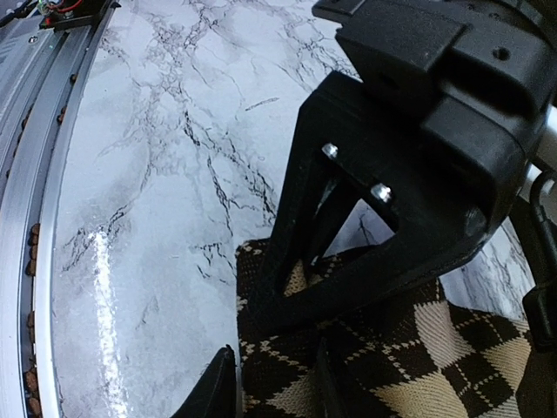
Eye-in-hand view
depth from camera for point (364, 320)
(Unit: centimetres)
About 11.1 cm.
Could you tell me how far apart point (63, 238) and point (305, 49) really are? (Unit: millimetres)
Roughly 244 mm.
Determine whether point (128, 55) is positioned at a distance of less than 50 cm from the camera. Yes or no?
Yes.
